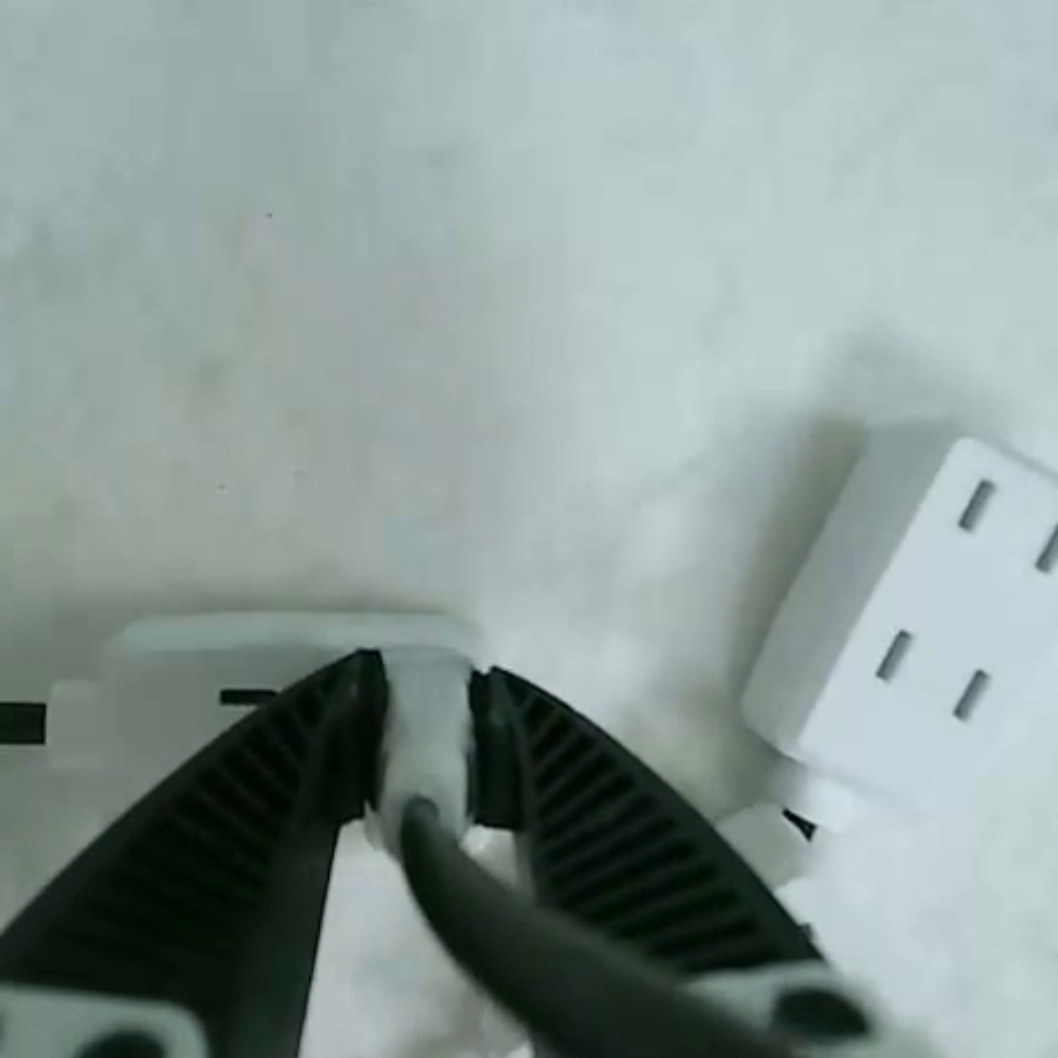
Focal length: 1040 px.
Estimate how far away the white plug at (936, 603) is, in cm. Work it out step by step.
Real span ≈ 5.4 cm
Opposite edges: (822, 820), (1015, 456)
Span in pixels = √((1015 - 822)² + (820 - 456)²) = 412 px
Depth = focal length · real span / span in pixels = 1040 · 5.4 / 412 = 13.6 cm
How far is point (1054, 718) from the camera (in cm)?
15.7
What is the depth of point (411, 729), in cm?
12.0
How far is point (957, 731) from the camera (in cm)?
13.7
